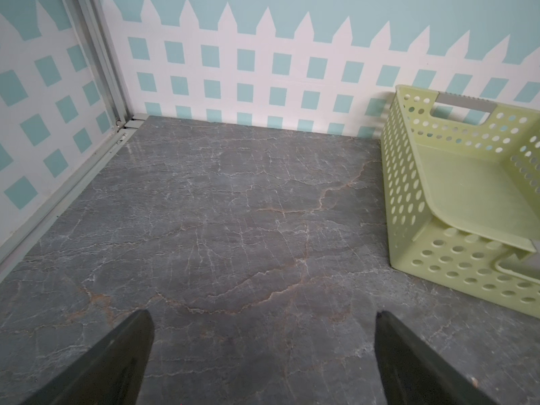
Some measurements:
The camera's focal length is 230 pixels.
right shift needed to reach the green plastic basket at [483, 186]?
yes
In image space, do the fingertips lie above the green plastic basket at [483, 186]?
no
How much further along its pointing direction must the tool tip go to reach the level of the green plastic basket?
approx. 24.0 cm
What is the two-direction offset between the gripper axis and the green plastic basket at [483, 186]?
right: 33.3 cm, down: 5.2 cm
